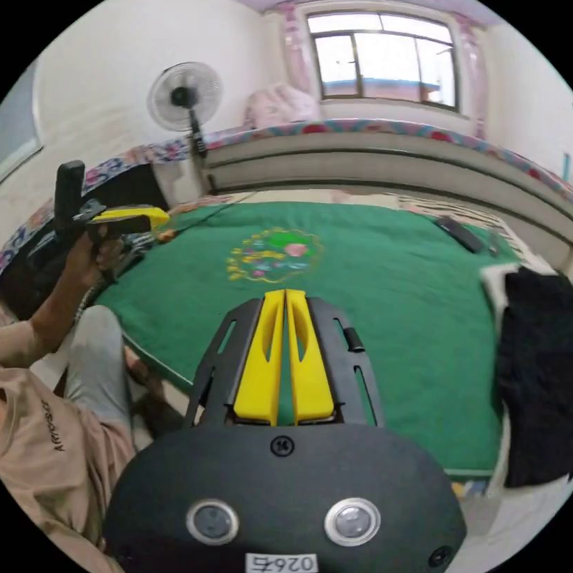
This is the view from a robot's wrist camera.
Of the spot at pixel (289,125) and the spot at pixel (188,359), the one in front from the camera's view is the spot at pixel (188,359).
A string stretched from the spot at pixel (339,139) to the spot at pixel (188,359) would measure 1449 mm.
Comparing the spot at pixel (429,340) and the spot at pixel (283,182), the more distant object is the spot at pixel (283,182).
The camera sees the spot at pixel (339,139) at a depth of 1079 mm.
The spot at pixel (429,340) lies at a distance from the spot at pixel (158,170) of about 1846 mm.
